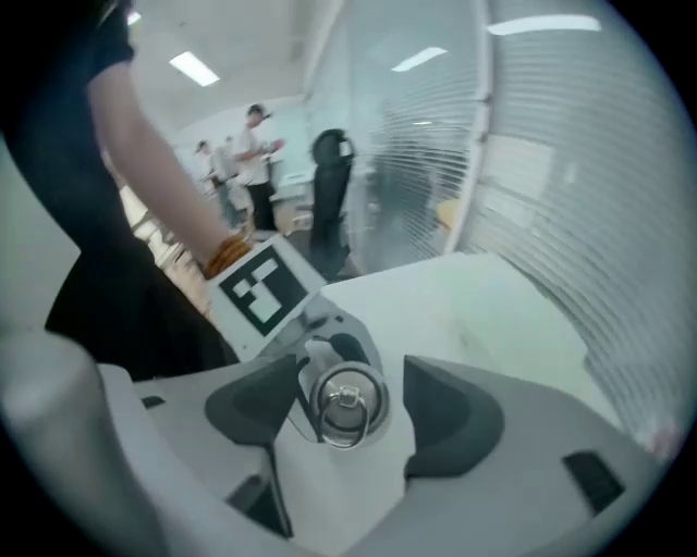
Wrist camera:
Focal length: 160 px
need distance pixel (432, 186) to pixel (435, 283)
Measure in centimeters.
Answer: About 42.4 cm.
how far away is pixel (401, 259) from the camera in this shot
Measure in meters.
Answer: About 0.857 m.
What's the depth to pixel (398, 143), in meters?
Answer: About 0.589 m.
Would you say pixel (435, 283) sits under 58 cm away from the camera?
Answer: Yes.
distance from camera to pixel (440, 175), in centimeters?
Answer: About 44.9 cm.
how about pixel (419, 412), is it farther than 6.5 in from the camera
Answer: No.
